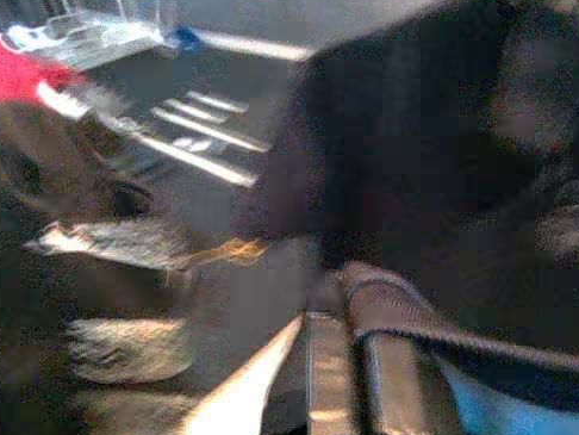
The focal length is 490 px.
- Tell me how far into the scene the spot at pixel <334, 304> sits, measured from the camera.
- ~0.087 metres
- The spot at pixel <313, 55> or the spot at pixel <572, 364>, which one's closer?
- The spot at pixel <572, 364>
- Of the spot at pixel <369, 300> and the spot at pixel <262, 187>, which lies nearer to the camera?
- The spot at pixel <369, 300>
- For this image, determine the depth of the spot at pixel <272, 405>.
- ~0.067 metres
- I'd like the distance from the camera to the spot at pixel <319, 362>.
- ~0.071 metres
